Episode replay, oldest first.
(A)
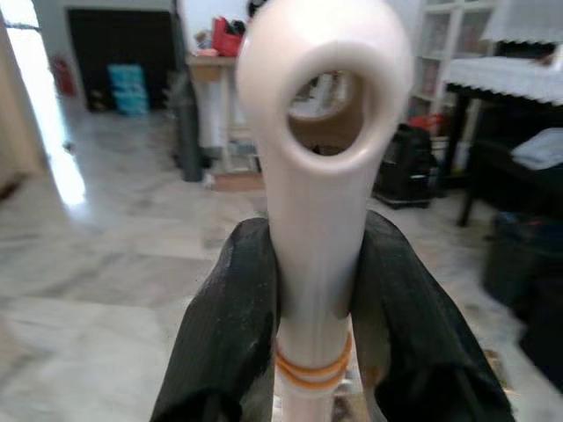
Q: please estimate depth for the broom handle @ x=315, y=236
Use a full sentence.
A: Looking through the camera, the broom handle @ x=315, y=236 is about 71 millimeters away.
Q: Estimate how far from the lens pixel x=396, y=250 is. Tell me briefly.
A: The camera's distance to pixel x=396, y=250 comes out to 75 millimeters.
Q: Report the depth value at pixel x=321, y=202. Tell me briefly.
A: Pixel x=321, y=202 appears at a camera distance of 66 millimeters.
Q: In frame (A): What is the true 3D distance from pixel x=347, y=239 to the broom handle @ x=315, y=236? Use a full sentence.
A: Measured in 3D, the distance from pixel x=347, y=239 to the broom handle @ x=315, y=236 is 7 millimeters.
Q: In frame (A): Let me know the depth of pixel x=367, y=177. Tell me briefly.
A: Pixel x=367, y=177 appears at a camera distance of 67 millimeters.
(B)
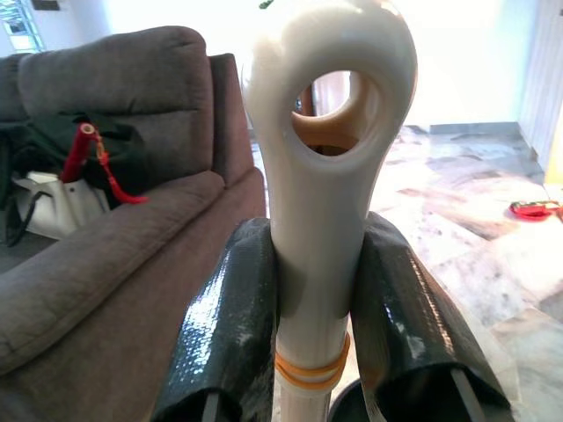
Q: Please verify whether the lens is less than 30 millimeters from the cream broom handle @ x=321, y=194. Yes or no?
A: No.
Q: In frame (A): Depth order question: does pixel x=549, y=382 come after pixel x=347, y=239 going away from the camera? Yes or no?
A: Yes.
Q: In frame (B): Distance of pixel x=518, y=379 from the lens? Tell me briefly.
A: The depth of pixel x=518, y=379 is 910 millimeters.
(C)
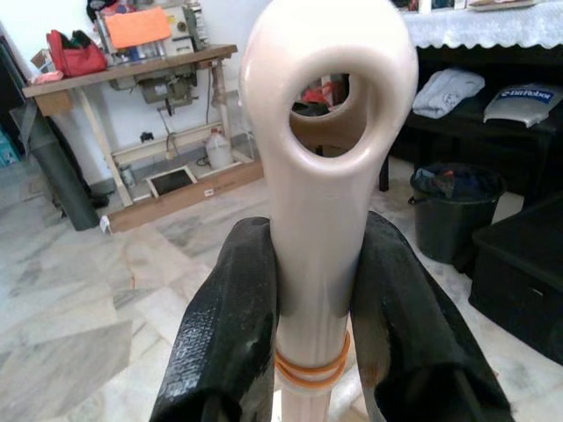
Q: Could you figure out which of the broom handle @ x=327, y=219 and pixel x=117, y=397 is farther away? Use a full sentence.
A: Of the broom handle @ x=327, y=219 and pixel x=117, y=397, the more remote from the camera is pixel x=117, y=397.
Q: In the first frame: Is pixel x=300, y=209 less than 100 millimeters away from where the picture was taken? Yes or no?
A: Yes.
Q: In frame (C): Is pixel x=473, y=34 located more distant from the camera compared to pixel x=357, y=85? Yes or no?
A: Yes.
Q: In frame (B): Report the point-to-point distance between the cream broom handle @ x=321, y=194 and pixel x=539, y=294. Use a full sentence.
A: The distance from the cream broom handle @ x=321, y=194 to pixel x=539, y=294 is 1386 millimeters.
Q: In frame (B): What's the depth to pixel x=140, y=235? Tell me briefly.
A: Pixel x=140, y=235 is at a depth of 802 millimeters.
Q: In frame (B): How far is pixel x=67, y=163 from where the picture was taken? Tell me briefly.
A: The camera's distance to pixel x=67, y=163 comes out to 844 millimeters.
